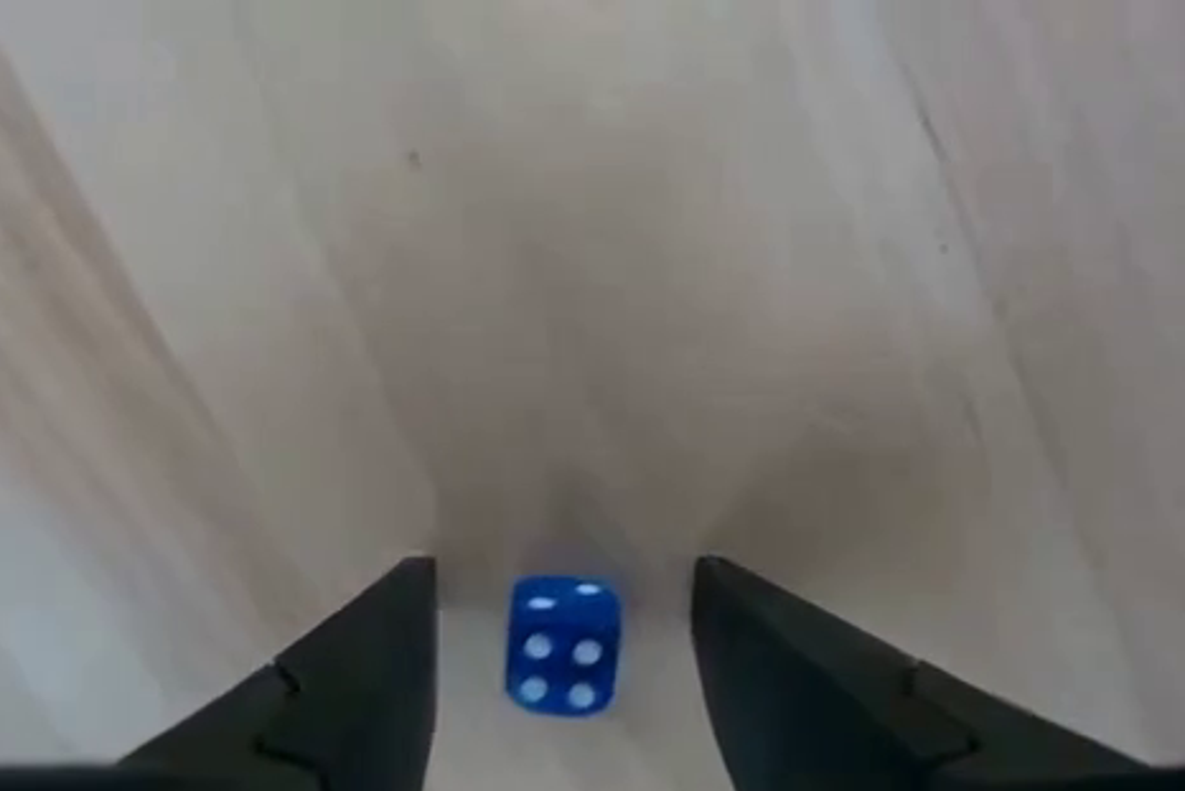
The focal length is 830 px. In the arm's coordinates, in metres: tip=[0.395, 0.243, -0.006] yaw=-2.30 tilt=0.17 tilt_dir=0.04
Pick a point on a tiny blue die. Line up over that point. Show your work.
Tiny blue die: pixel (565, 644)
Going straight down, the gripper lands at: (579, 599)
Error right in the image ≈ -0.002 m
Error up in the image ≈ -0.004 m
Image right, in the arm's axes = (cos(yaw), sin(yaw)) = (cos(-2.30), sin(-2.30)) = (-0.666, -0.746)
Image up, in the arm's axes = (-sin(yaw), cos(yaw)) = (0.746, -0.666)
Move = error right · image right + error up · image up = -0.002 · (-0.666, -0.746) + (-0.004) · (0.746, -0.666) = (-0.002, 0.004) m
Goal = tip + move = (0.395, 0.243) + (-0.002, 0.004) = (0.393, 0.247) m
Distance to move = √((-0.002)² + 0.004²) = 0.004 m
Already lined up (within 0.02 m)? 0.004 < 0.02, so yes
